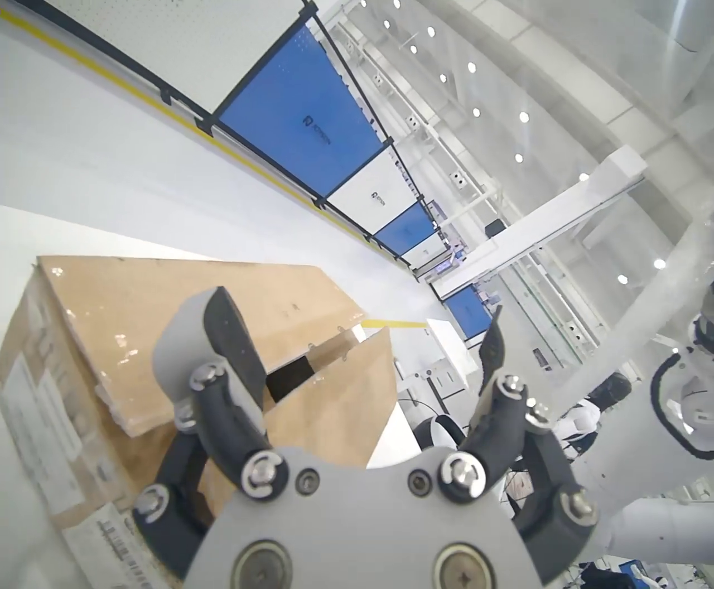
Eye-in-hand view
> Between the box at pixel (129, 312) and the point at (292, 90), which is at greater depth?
The point at (292, 90).
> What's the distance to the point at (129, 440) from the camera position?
4.9 inches.
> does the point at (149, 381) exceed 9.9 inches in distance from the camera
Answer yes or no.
No.
